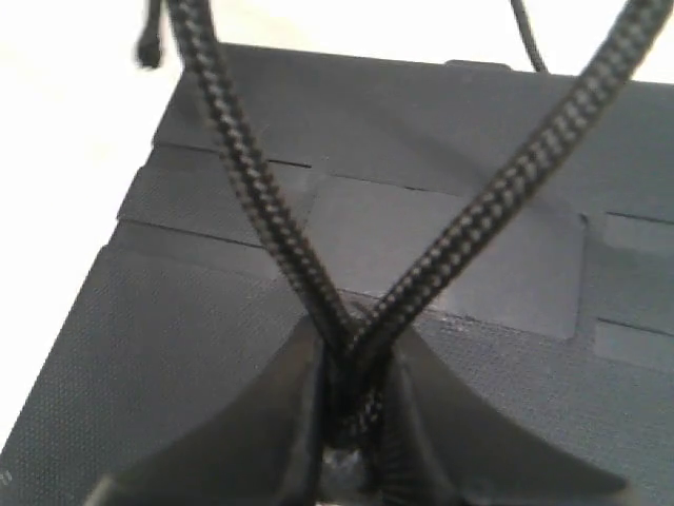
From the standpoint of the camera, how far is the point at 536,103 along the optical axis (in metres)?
0.199

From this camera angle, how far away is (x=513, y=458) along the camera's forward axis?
62mm

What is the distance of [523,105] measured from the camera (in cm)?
19.9

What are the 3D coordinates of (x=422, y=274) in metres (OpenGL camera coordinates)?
(0.015, -0.008, -0.092)

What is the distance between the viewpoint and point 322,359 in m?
0.098

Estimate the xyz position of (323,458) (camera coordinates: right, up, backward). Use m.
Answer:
(-0.002, -0.047, -0.108)

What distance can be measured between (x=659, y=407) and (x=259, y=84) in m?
0.184

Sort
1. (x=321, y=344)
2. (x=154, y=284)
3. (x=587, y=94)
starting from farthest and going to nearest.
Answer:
(x=154, y=284) → (x=321, y=344) → (x=587, y=94)

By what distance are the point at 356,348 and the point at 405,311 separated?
1.4 centimetres

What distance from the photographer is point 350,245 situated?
0.186 m

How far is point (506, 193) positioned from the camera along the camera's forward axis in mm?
85

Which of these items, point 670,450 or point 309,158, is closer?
point 670,450

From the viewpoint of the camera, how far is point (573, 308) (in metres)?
0.166

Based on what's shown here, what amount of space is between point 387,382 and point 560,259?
0.099 m

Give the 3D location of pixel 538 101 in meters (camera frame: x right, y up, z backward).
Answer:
(0.077, 0.049, -0.199)

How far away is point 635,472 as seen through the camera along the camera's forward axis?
0.476 feet

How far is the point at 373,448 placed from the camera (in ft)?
0.362

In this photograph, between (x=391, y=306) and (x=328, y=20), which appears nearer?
(x=391, y=306)

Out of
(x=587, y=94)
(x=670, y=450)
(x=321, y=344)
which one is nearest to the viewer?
(x=587, y=94)

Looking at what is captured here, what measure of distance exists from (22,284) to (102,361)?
12.1 centimetres

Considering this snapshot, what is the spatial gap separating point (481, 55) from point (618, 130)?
111mm

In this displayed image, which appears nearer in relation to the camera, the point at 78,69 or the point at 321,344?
the point at 321,344

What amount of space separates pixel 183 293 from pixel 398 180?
88 millimetres
